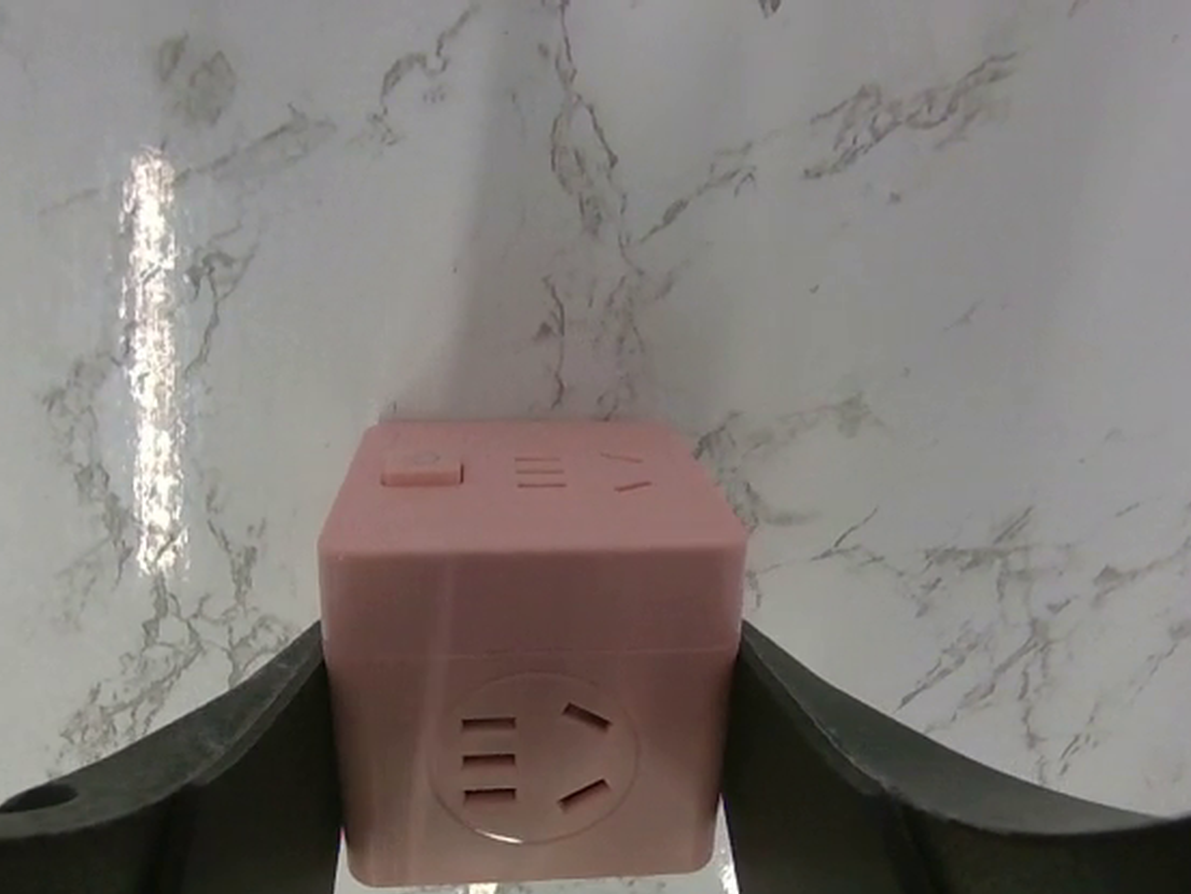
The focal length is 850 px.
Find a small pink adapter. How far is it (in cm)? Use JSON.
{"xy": [535, 580], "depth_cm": 11.0}
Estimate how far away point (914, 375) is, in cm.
16.8
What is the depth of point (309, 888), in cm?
10.0
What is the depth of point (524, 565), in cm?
11.0
